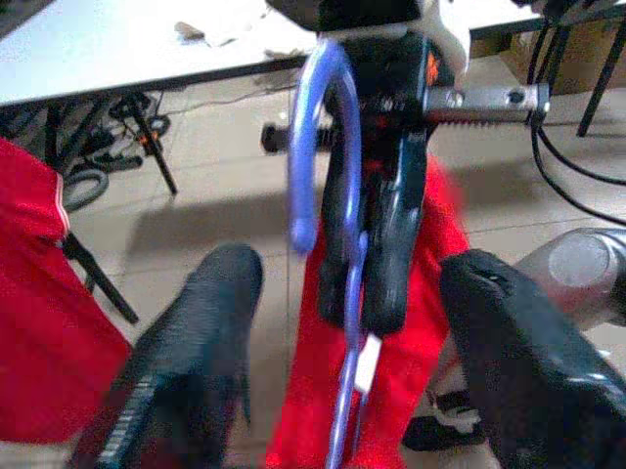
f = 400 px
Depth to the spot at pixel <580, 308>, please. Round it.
13 in or so.

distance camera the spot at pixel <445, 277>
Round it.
It's roughly 4 in from the lens.

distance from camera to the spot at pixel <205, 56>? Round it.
The spot at pixel <205, 56> sits about 25 in away.

